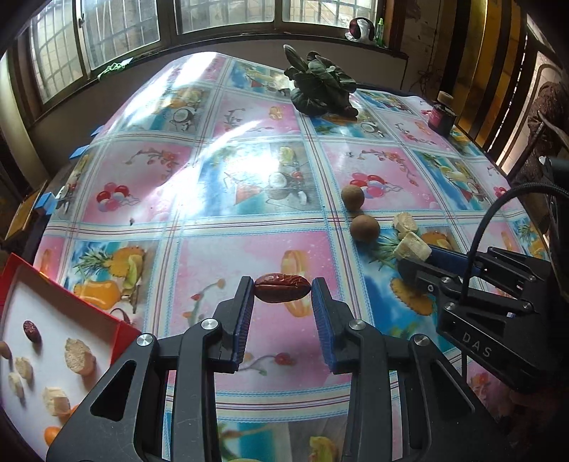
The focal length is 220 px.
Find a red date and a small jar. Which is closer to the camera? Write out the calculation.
Red date: pixel (273, 288), depth ≈ 11.3 cm
Small jar: pixel (441, 119), depth ≈ 31.8 cm
Comparison: 11.3 < 31.8
Closer to the camera: red date
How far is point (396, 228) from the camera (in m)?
0.182
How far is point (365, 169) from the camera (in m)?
0.240
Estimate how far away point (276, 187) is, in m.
0.218
